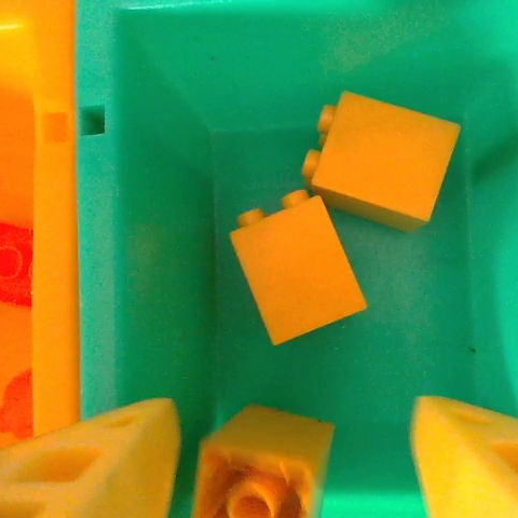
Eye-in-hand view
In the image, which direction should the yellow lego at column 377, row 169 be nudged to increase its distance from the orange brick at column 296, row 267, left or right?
right
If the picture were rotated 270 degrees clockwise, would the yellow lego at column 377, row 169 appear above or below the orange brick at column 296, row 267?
above
